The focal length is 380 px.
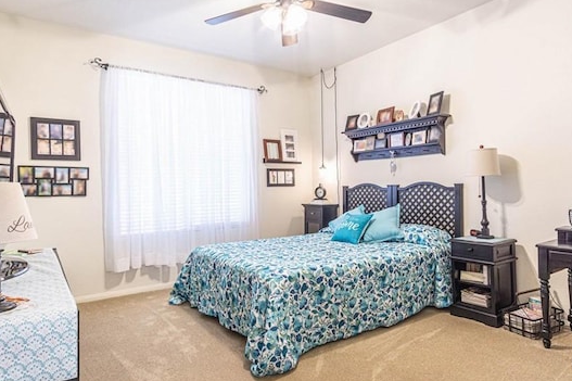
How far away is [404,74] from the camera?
4290mm

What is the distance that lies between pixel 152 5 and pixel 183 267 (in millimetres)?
2417

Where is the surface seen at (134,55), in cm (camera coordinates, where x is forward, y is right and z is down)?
(431, -166, -148)

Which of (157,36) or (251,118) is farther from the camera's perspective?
(251,118)

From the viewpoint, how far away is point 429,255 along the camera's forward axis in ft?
11.0

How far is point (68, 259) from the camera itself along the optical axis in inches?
155

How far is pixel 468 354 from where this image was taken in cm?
253

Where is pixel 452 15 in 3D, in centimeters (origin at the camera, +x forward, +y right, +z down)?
(371, 163, -171)

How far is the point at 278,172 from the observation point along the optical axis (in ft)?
17.4

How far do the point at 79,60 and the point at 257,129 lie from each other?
210cm

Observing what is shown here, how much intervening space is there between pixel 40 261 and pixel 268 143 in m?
3.16

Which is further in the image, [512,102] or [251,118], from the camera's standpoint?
[251,118]

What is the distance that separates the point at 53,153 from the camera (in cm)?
388

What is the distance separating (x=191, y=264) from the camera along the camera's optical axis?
365 centimetres

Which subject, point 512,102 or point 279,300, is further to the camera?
point 512,102

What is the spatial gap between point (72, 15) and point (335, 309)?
11.8 ft

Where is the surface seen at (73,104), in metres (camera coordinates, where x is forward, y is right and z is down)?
(3.99, -2.15, -0.87)

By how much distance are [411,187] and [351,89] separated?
160 cm

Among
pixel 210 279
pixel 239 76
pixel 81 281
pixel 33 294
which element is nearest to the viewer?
pixel 33 294

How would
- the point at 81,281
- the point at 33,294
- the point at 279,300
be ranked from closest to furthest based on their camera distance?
the point at 33,294 → the point at 279,300 → the point at 81,281

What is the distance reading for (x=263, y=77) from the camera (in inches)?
205

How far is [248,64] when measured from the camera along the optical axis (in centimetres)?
507

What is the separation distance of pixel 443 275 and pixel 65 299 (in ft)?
9.56
